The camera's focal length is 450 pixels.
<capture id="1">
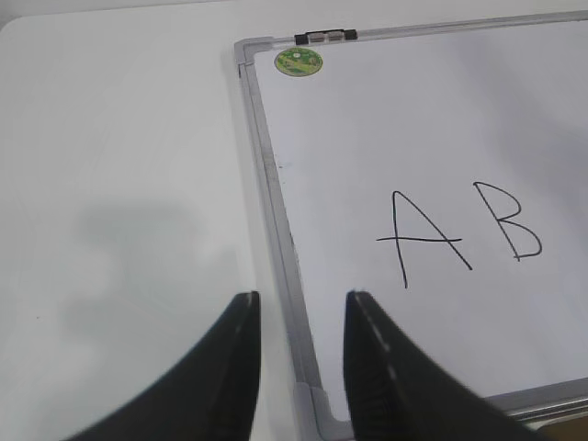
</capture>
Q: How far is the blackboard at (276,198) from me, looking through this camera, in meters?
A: About 0.398 m.
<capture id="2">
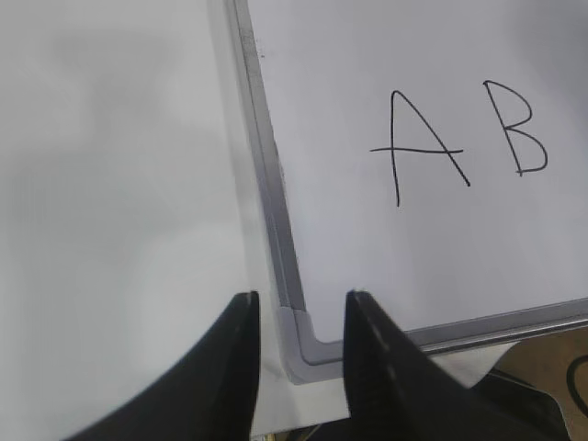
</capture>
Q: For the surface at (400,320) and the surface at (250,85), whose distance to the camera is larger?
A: The surface at (250,85).
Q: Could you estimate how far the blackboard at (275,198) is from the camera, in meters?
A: About 0.320 m.
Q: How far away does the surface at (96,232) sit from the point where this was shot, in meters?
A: About 0.308 m.
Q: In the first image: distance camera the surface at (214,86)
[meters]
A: About 0.493 m.
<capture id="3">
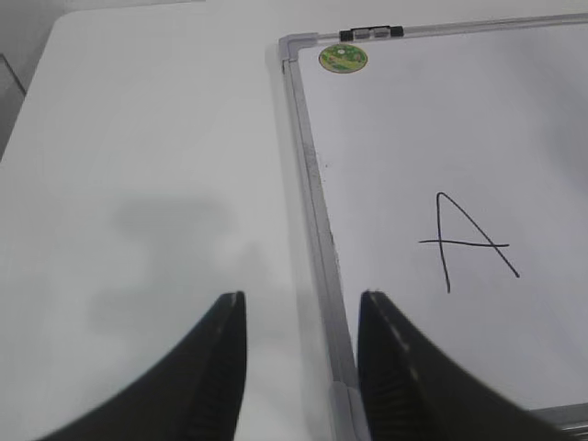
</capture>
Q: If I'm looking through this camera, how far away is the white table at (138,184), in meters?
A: About 0.411 m.
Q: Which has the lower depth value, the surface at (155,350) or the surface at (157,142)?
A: The surface at (155,350).
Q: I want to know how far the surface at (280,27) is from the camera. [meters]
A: About 0.558 m.
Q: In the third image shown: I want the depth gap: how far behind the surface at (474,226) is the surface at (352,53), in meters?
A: About 0.146 m.
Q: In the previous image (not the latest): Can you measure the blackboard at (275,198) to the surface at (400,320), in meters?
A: About 0.118 m.
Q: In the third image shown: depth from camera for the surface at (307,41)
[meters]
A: About 0.534 m.
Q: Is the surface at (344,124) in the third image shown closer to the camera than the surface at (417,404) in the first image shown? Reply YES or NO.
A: NO.
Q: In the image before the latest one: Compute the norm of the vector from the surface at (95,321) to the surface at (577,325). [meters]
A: About 0.314 m.
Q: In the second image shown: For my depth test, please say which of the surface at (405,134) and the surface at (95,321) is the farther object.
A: The surface at (405,134).
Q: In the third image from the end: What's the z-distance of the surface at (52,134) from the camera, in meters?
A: About 0.445 m.
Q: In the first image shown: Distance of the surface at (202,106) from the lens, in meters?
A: About 0.474 m.
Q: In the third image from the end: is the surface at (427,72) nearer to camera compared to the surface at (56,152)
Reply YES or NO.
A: NO.
